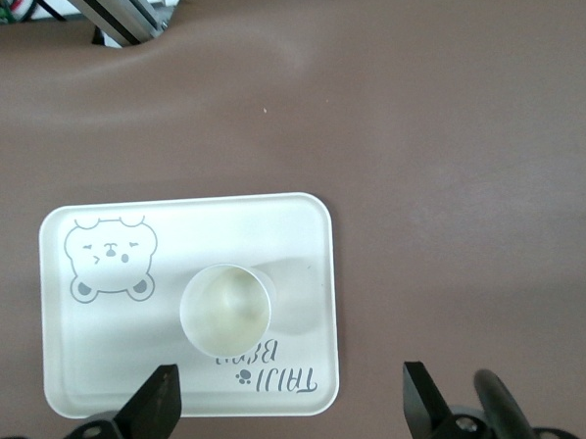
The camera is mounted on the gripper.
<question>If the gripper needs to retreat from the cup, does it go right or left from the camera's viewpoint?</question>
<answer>right</answer>
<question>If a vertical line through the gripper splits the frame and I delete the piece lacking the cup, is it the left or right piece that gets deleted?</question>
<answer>right</answer>
